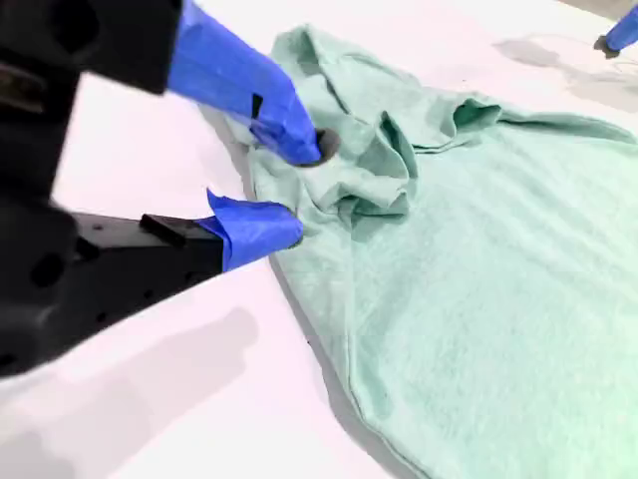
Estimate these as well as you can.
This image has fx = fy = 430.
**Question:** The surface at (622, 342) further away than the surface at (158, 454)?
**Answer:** Yep

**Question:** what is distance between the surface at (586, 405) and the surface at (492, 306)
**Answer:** Approximately 4.4 cm

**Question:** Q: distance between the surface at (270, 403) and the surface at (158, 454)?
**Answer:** Approximately 3.2 cm

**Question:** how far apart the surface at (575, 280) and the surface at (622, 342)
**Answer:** Approximately 3.0 cm

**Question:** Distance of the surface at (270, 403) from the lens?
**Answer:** Approximately 13.1 cm

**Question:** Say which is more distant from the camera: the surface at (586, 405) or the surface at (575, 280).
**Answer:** The surface at (575, 280)

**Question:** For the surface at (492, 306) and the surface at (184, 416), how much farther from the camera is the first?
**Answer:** Approximately 4.0 cm

